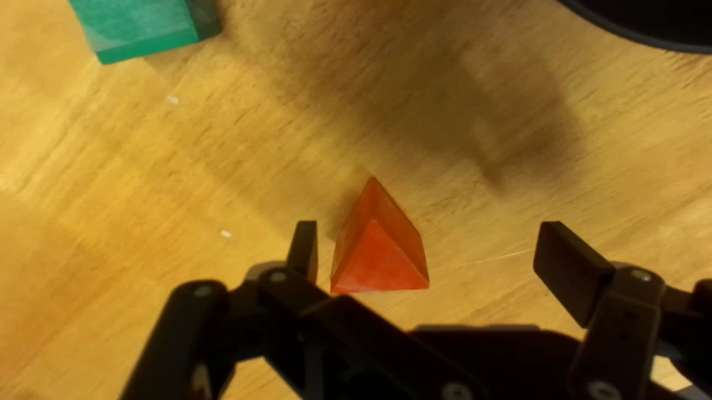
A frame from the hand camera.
Pixel x=129, y=110 is how far from the camera? Give it in inches. No need to be exact. Answer: 7 inches
What depth would a depth sensor at the camera report for pixel x=435, y=170? Give it in inches. No need to be exact. Answer: 8 inches
Which is the more distant of pixel x=635, y=69 and pixel x=609, y=291? Answer: pixel x=635, y=69
